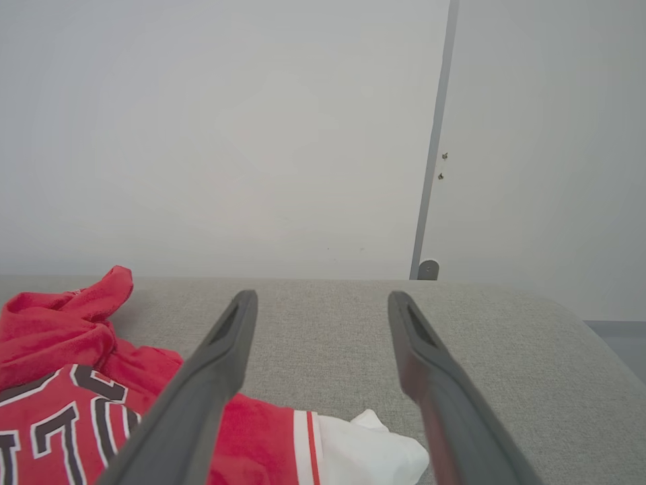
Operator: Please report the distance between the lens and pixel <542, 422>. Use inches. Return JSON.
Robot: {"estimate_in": 11}
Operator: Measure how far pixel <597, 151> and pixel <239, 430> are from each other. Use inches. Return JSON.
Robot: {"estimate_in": 29}
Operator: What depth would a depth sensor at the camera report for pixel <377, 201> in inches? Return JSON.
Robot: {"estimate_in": 23}
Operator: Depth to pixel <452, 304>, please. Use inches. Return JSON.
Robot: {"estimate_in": 16}
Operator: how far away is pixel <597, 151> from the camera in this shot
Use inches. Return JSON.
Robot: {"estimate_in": 23}
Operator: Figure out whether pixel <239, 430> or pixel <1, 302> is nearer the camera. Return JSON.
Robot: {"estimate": "pixel <239, 430>"}
